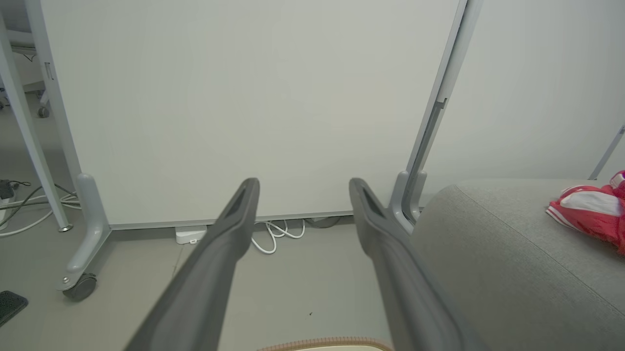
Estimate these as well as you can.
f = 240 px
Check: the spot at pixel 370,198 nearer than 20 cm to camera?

Yes

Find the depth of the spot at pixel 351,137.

Roughly 72.5 cm

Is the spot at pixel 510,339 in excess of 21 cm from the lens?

Yes

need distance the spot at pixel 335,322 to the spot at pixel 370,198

Roughly 60.8 cm

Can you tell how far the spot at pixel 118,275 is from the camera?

Roughly 60.6 cm

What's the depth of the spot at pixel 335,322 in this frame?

Roughly 57.1 cm

